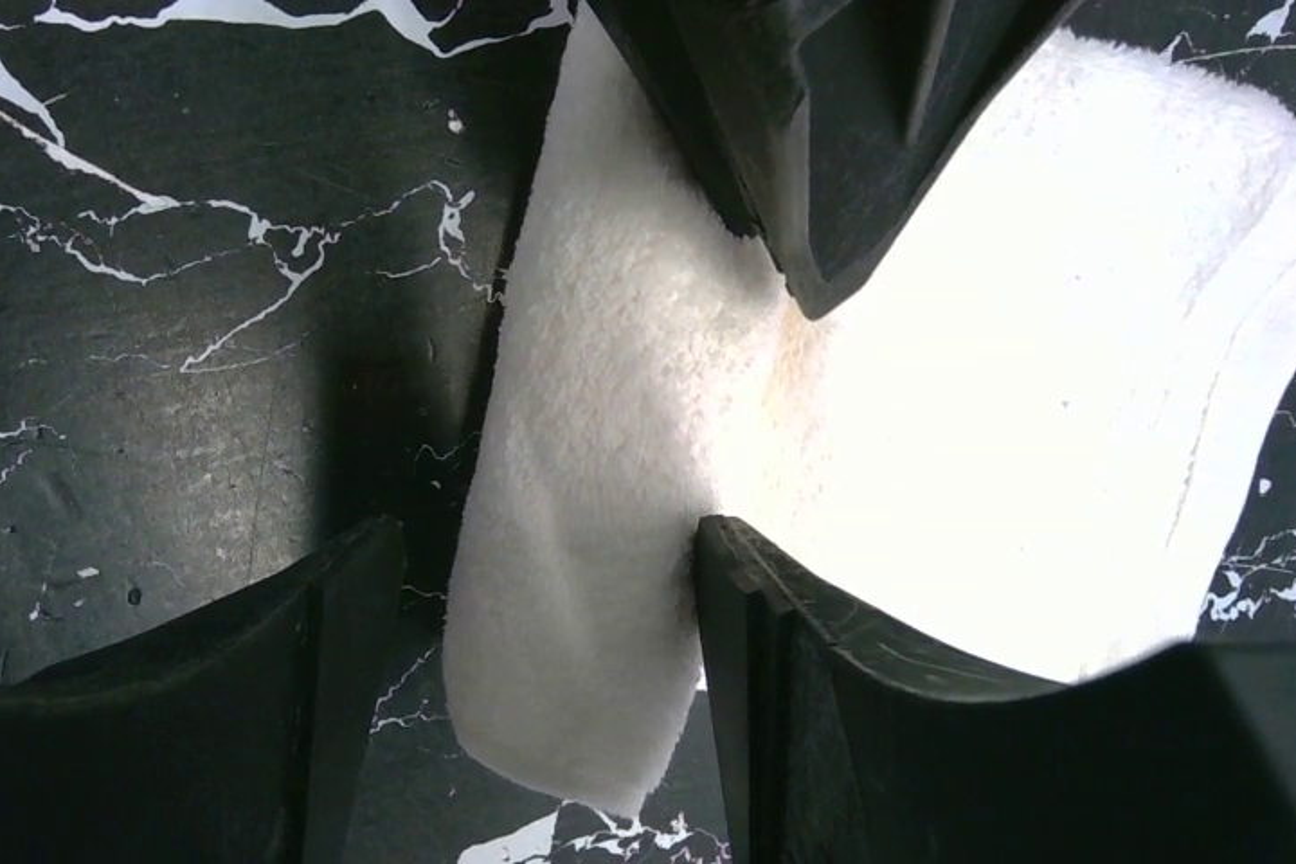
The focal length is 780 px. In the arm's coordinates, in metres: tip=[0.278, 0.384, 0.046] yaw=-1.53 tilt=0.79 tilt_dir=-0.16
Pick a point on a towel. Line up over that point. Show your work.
Towel: pixel (600, 414)
Where the gripper would land: (544, 527)
Offset right in the picture ≈ 0.010 m
Offset up in the picture ≈ 0.022 m
Picture right, in the arm's axes = (cos(yaw), sin(yaw)) = (cos(-1.53), sin(-1.53)) = (0.041, -0.999)
Picture up, in the arm's axes = (-sin(yaw), cos(yaw)) = (0.999, 0.041)
Move = offset right × picture right + offset up × picture up = 0.010 × (0.041, -0.999) + 0.022 × (0.999, 0.041) = (0.022, -0.009) m
Target = tip + move = (0.278, 0.384) + (0.022, -0.009) = (0.300, 0.375) m
Length of the move = √(0.022² + (-0.009)²) = 0.024 m
Lined up before the move (within 0.02 m)? 0.024 ≥ 0.02, so no
